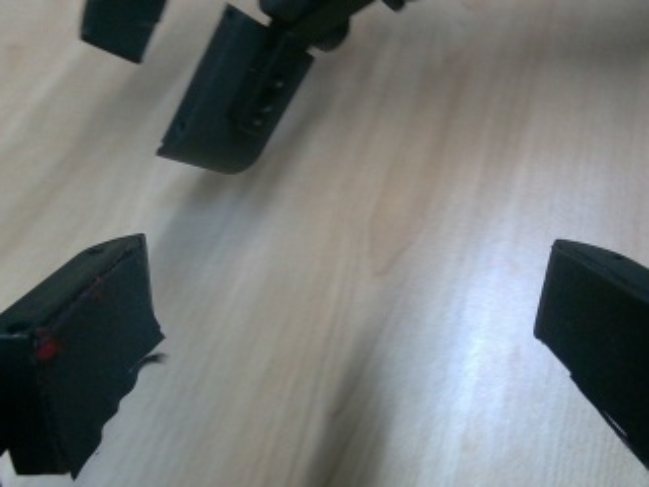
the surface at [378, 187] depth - 200 mm
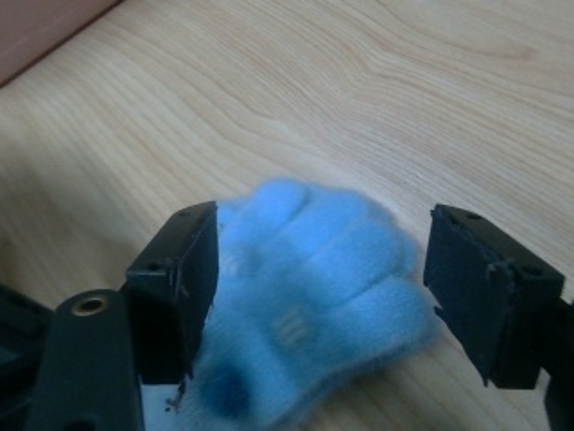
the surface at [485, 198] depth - 141 mm
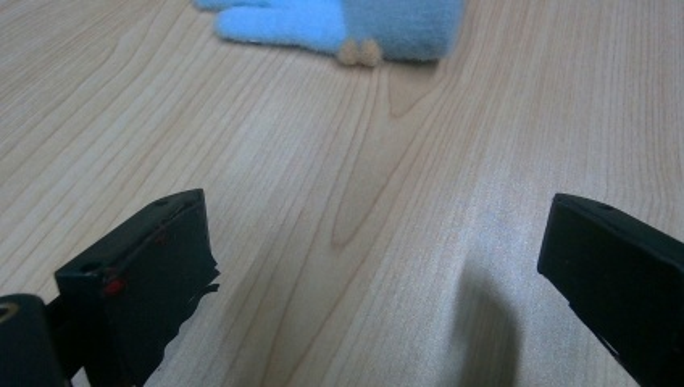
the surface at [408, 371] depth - 96 mm
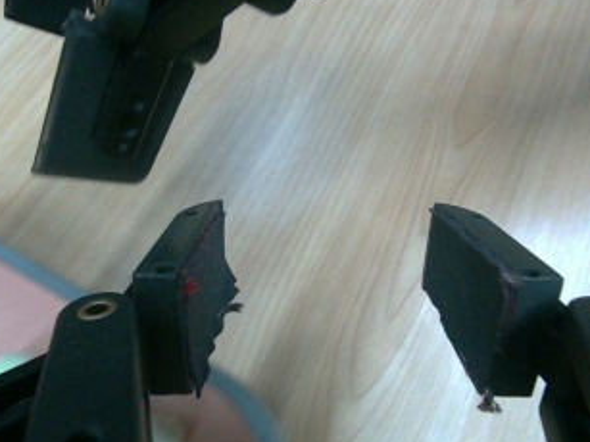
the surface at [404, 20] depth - 284 mm
